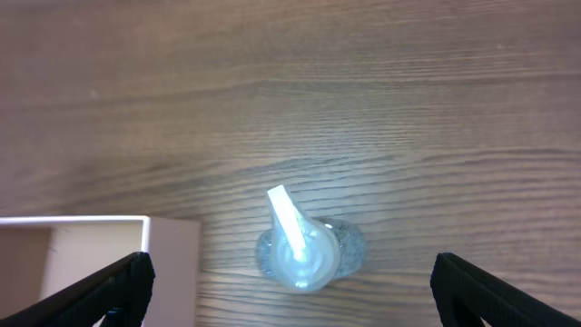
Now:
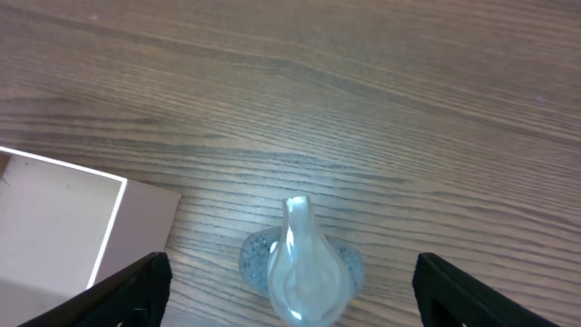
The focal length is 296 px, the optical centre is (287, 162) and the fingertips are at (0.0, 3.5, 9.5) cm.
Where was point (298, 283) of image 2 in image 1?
[292, 255]
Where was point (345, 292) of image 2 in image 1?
[334, 254]
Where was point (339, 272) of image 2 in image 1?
[326, 238]
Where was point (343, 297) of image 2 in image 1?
[333, 258]
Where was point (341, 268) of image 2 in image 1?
[329, 235]
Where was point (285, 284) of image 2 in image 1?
[284, 260]
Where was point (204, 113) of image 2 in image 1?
[203, 147]
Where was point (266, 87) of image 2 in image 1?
[250, 109]
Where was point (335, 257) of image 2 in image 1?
[321, 228]
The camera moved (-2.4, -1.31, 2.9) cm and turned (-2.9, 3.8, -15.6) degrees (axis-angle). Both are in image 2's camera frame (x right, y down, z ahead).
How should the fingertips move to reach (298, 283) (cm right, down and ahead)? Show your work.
Match in image 1: (292, 255)
Lens distortion: small
Corrected for the turn = (292, 255) rotated by (2.9, -3.8, 15.6) degrees = (250, 235)
Disparity in x = 250 - 298 = -48 px
Pixels from centre = 250 - 287 = -37 px
Depth = (focal length * move right - pixels from centre * move ahead) / disparity = (296 * (-2.4) - (-37) * 2.9) / (-48) = (-710.4 - (-107.3)) / (-48) = -603.1 / (-48) = 12.6 cm
Right of the camera = (x - centre x) * depth / focal length = (298 - 287) * 12.6 / 296 = 0.5 cm
Down from the camera = (y - centre y) * depth / focal length = (283 - 162) * 12.6 / 296 = 5.2 cm
Offset = (right, down, depth) - fingertips = (0.5, 5.2, 12.6) - (0.0, 3.5, 9.5) = (0.5, 1.7, 3.1) cm
Between the fingers? no
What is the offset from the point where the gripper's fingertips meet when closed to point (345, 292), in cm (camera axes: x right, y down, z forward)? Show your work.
Match in image 1: (334, 254)
Lens distortion: small
Corrected for the turn = (334, 254) rotated by (2.9, -3.8, 15.6) degrees = (290, 244)
Disparity in x = 290 - 345 = -55 px
Pixels from centre = 290 - 287 = 3 px
Depth = (focal length * move right - pixels from centre * move ahead) / disparity = (296 * (-2.4) - 3 * 2.9) / (-55) = (-710.4 - 8.7) / (-55) = -719.1 / (-55) = 13.1 cm
Right of the camera = (x - centre x) * depth / focal length = (345 - 287) * 13.1 / 296 = 2.6 cm
Down from the camera = (y - centre y) * depth / focal length = (292 - 162) * 13.1 / 296 = 5.8 cm
Offset = (right, down, depth) - fingertips = (2.6, 5.8, 13.1) - (0.0, 3.5, 9.5) = (2.6, 2.3, 3.6) cm
Between the fingers? no
